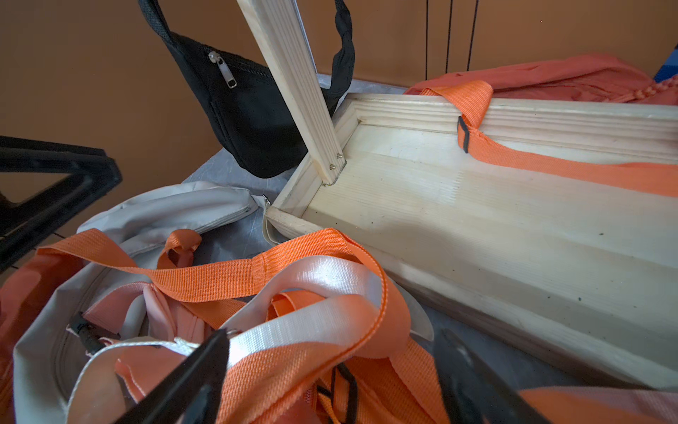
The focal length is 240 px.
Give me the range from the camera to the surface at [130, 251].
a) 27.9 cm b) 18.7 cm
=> a
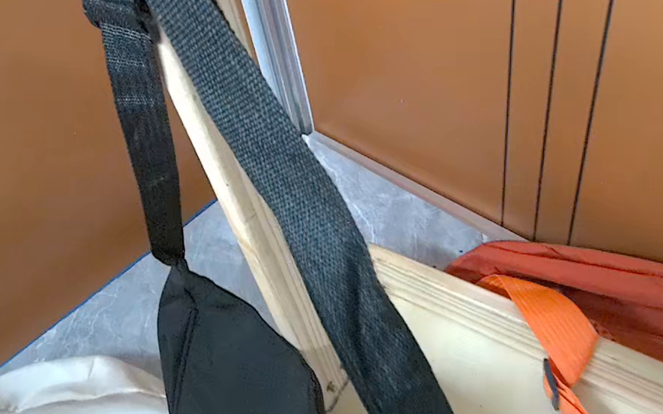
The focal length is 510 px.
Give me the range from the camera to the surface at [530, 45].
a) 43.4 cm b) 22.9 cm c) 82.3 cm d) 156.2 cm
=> a
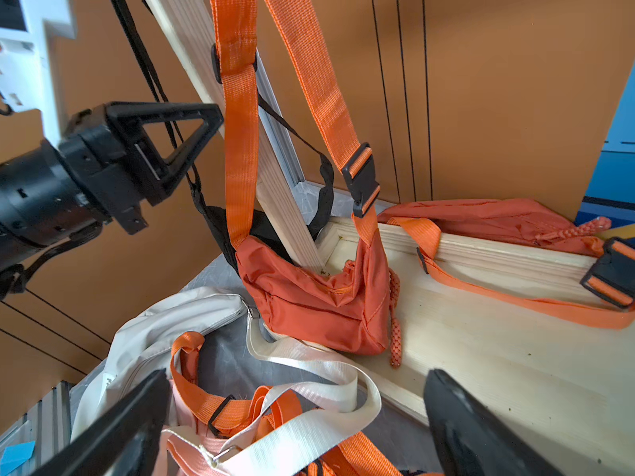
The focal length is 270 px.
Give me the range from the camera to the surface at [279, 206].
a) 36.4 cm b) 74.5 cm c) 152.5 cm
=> a
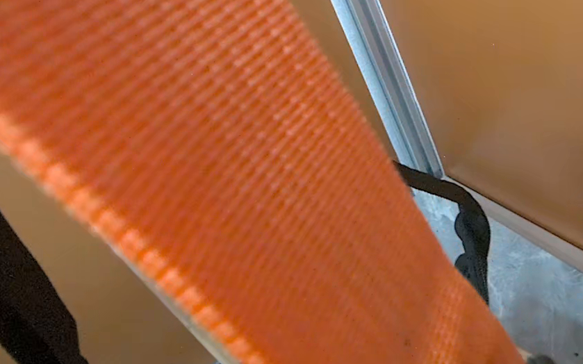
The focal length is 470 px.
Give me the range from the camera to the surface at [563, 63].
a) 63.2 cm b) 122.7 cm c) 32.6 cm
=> c
